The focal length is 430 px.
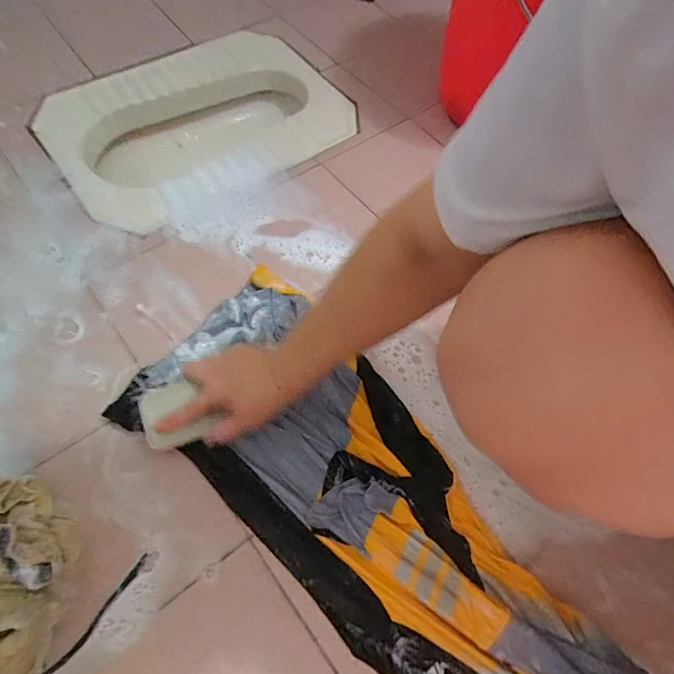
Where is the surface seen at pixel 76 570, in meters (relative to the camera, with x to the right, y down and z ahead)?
(-0.256, 0.229, 0.425)

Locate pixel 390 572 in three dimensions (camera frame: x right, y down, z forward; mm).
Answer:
(52, 231, 426)

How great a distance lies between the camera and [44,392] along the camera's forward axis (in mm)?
504

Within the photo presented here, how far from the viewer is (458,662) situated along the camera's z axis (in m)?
0.39

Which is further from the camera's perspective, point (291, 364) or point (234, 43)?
point (234, 43)

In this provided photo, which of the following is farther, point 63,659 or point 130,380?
point 130,380

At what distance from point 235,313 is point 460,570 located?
0.38 meters

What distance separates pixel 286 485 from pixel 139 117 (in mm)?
684

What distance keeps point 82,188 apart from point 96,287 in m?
0.18

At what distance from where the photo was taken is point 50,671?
38.8cm

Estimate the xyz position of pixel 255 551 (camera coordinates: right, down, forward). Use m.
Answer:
(-0.084, 0.222, 0.449)

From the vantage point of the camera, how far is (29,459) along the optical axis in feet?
1.55

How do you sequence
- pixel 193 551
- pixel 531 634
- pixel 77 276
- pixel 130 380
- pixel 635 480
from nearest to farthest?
pixel 635 480, pixel 531 634, pixel 193 551, pixel 130 380, pixel 77 276

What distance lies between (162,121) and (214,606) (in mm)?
771

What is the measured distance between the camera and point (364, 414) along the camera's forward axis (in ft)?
1.69

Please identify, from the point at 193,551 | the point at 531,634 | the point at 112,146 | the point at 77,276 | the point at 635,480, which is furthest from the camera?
the point at 112,146

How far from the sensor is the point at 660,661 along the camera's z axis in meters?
0.42

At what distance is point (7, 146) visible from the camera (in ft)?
2.15

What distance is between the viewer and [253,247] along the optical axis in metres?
0.62

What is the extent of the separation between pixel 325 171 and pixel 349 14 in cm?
46.1

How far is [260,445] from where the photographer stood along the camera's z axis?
48.7 centimetres

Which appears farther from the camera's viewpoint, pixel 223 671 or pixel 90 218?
pixel 90 218

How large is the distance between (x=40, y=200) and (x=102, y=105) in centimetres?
22.1
